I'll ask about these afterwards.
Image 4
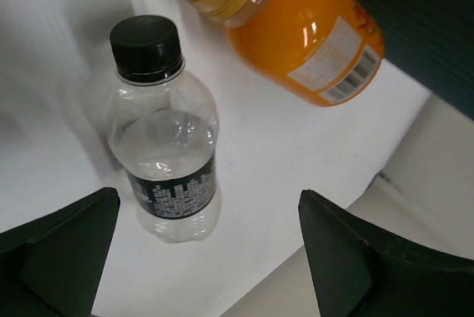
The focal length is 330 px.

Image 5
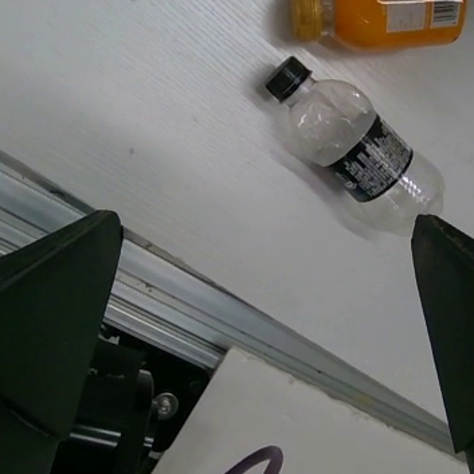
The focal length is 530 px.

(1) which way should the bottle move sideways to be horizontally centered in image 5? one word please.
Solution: left
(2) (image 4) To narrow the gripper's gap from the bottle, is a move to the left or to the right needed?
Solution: left
